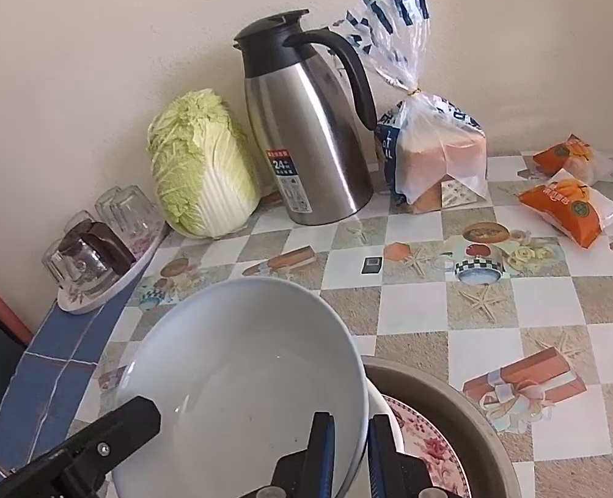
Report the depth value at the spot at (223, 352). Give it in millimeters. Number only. 163
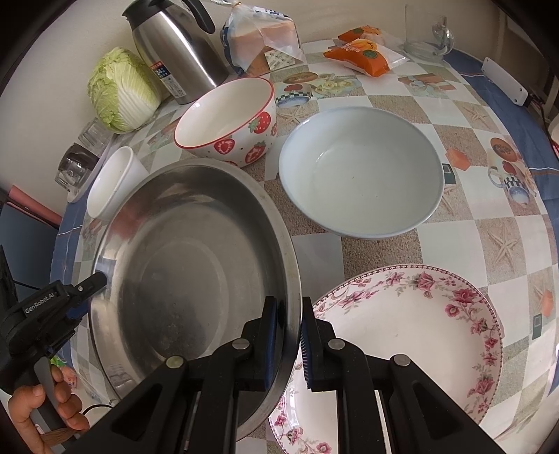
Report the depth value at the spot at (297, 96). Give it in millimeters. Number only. 235
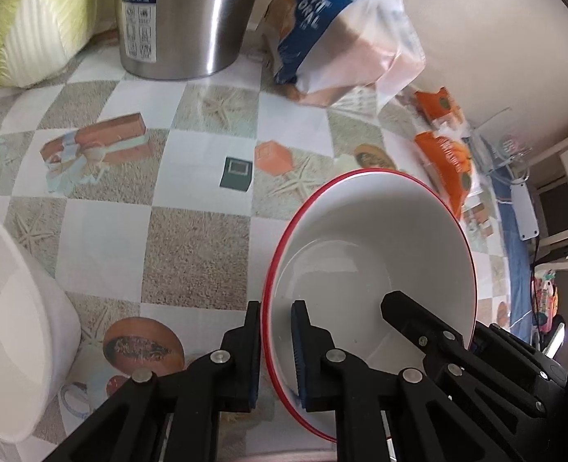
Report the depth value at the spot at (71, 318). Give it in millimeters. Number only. 107
